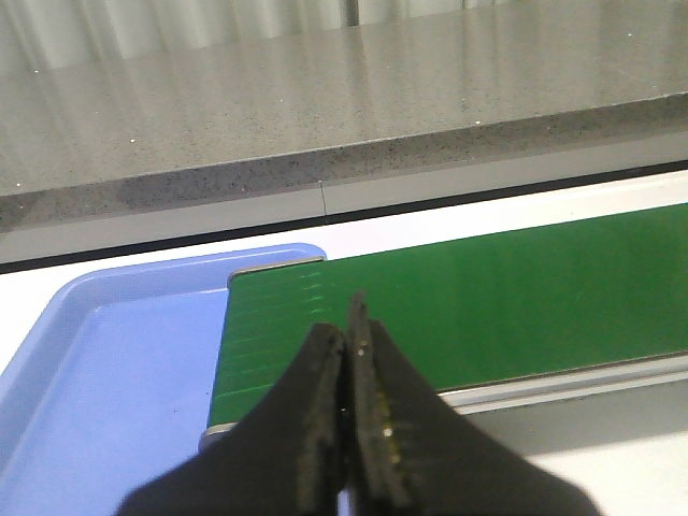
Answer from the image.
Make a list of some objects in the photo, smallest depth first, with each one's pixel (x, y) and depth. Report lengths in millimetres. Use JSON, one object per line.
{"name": "green board", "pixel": [613, 288], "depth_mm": 357}
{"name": "blue plastic tray", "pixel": [109, 391], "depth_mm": 430}

